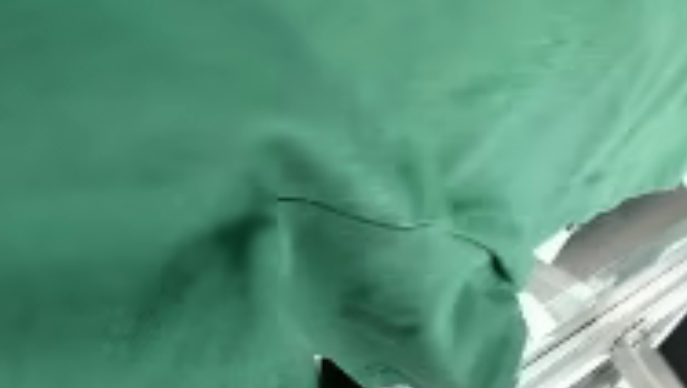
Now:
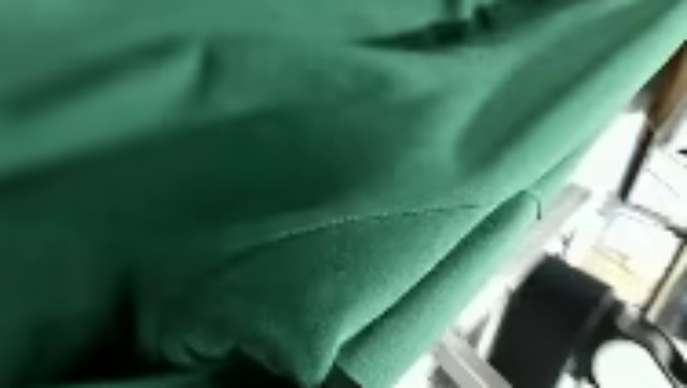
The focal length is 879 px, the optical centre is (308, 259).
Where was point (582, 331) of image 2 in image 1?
out of view
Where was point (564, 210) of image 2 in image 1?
out of view
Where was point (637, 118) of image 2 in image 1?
out of view
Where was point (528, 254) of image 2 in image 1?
out of view
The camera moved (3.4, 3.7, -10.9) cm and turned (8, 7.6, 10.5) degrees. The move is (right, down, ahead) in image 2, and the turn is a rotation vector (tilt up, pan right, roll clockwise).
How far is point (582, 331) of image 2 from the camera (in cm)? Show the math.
Same point in image 1: out of view, so can't triangulate
Depth ≈ 74.5 cm
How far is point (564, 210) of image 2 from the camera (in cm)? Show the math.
Same point in image 1: out of view, so can't triangulate
Depth ≈ 85.6 cm
